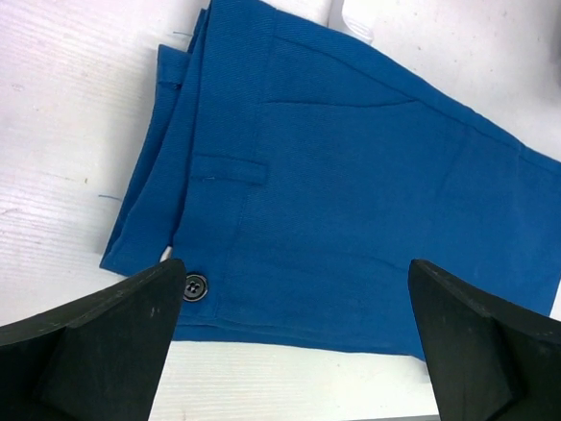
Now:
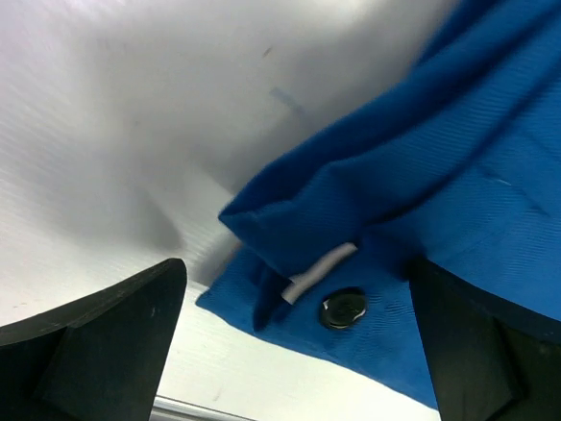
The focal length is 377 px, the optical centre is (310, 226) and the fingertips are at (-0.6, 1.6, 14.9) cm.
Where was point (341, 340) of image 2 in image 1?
[203, 306]
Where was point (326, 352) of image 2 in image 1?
[196, 315]
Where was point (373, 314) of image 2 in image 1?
[216, 284]
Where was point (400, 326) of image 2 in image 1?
[243, 286]
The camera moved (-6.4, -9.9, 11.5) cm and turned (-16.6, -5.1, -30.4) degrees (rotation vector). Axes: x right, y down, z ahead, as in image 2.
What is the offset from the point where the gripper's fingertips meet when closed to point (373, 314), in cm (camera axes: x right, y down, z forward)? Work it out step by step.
Match in image 1: (216, 284)
Lens distortion: small
Without the rotation = (216, 284) rotated by (16.6, 5.1, 30.4) degrees = (261, 132)
Disparity in y = 132 - 314 = -182 px
Pixels from centre = 132 - 226 = -94 px
Depth = (focal length * move down - pixels from centre * move ahead) / disparity = (377 * (-9.9) - (-94) * 11.5) / (-182) = (-3732.3 - (-1081)) / (-182) = -2651.3 / (-182) = 14.6 cm
Right of the camera = (x - centre x) * depth / focal length = (373 - 310) * 14.6 / 377 = 2.4 cm
Down from the camera = (y - centre y) * depth / focal length = (314 - 226) * 14.6 / 377 = 3.4 cm
Offset = (right, down, depth) - fingertips = (2.4, 3.4, 14.6) - (-0.6, 1.6, 14.9) = (3.0, 1.8, -0.3) cm
Between the fingers? maybe
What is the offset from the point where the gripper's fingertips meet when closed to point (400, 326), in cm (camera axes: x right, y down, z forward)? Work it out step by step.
Match in image 1: (243, 286)
Lens distortion: small
Without the rotation = (243, 286) rotated by (16.6, 5.1, 30.4) degrees = (283, 148)
Disparity in y = 148 - 326 = -178 px
Pixels from centre = 148 - 226 = -78 px
Depth = (focal length * move down - pixels from centre * move ahead) / disparity = (377 * (-9.9) - (-78) * 11.5) / (-178) = (-3732.3 - (-897)) / (-178) = -2835.3 / (-178) = 15.9 cm
Right of the camera = (x - centre x) * depth / focal length = (400 - 310) * 15.9 / 377 = 3.8 cm
Down from the camera = (y - centre y) * depth / focal length = (326 - 226) * 15.9 / 377 = 4.2 cm
Offset = (right, down, depth) - fingertips = (3.8, 4.2, 15.9) - (-0.6, 1.6, 14.9) = (4.4, 2.6, 1.0) cm
Between the fingers? no
